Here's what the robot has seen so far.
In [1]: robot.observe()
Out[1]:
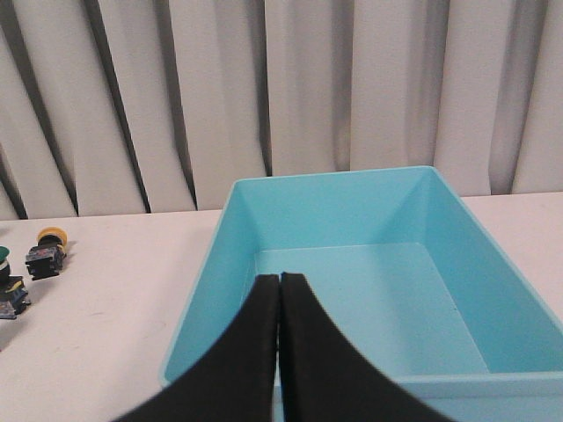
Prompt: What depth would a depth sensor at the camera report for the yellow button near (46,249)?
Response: roughly 57.2 centimetres

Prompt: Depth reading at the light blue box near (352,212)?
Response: roughly 54.2 centimetres

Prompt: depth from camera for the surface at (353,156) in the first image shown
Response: roughly 65.0 centimetres

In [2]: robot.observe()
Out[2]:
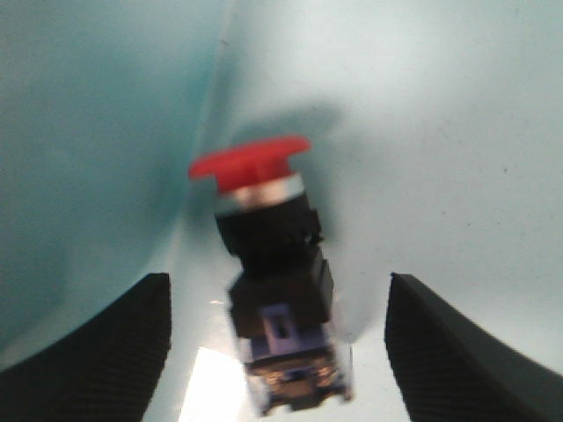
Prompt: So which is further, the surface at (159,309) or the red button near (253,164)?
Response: the red button near (253,164)

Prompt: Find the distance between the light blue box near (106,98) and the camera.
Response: roughly 11.9 centimetres

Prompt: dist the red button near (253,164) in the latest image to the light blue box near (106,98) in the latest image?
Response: roughly 4.5 centimetres

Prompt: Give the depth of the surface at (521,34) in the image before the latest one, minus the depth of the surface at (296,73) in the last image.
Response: 39.2 centimetres

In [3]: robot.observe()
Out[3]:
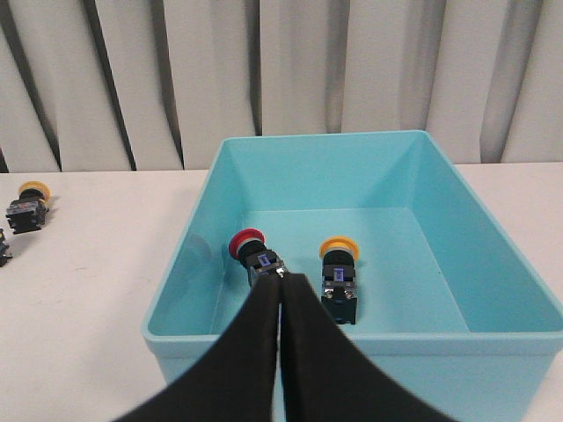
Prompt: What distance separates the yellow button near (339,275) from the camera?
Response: roughly 37.2 centimetres

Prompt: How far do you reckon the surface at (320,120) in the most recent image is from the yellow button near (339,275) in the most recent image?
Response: roughly 34.0 centimetres

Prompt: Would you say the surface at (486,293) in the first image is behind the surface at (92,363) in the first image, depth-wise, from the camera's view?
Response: no

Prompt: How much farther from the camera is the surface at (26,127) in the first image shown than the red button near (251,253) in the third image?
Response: 23.9 centimetres

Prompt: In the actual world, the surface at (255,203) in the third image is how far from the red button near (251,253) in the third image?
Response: roughly 14.5 centimetres

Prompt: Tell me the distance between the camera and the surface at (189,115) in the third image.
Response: roughly 64.1 centimetres

